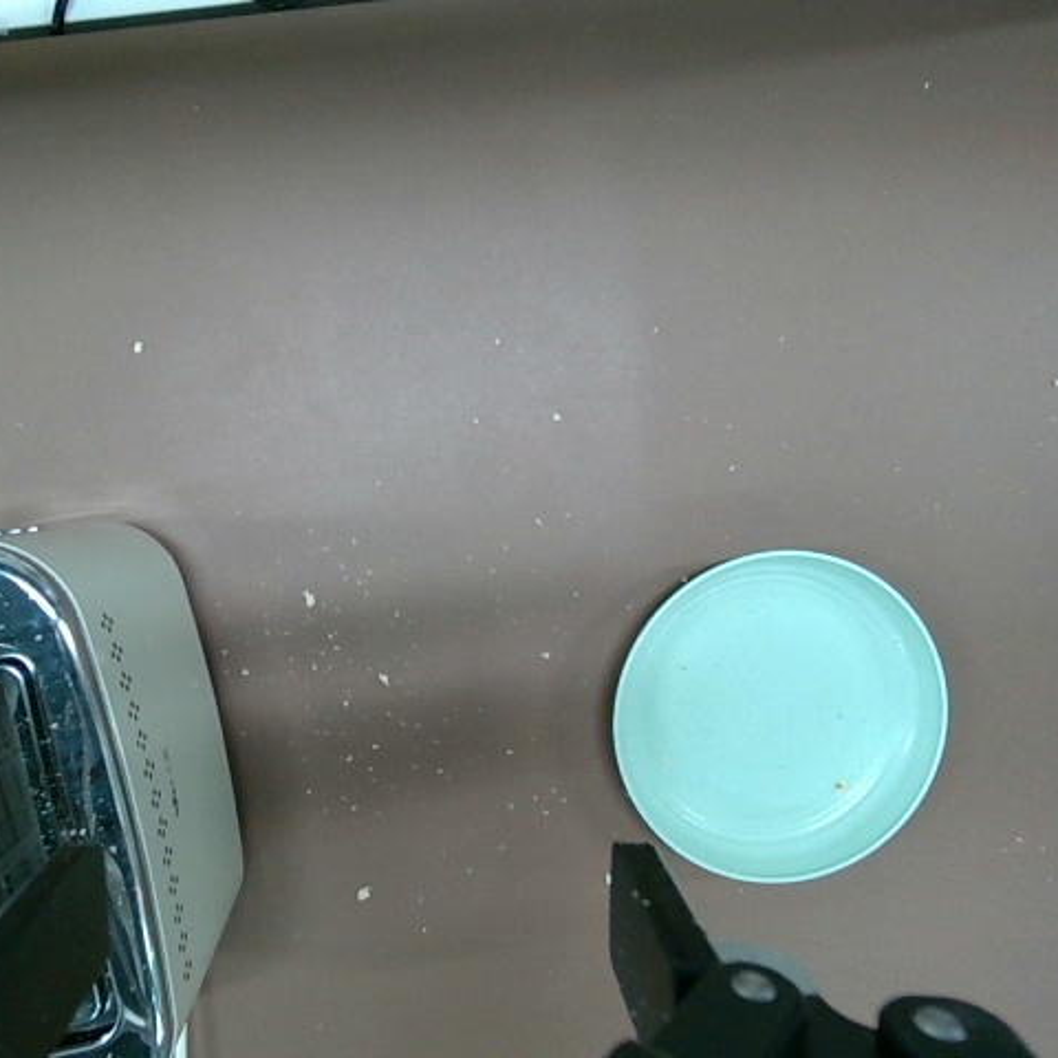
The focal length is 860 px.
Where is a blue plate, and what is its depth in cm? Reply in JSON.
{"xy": [783, 688], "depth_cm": 51.5}
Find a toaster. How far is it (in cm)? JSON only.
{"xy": [27, 662], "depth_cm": 32.8}
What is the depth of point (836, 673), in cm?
51.5
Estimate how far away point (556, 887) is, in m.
0.527
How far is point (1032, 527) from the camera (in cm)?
51.7
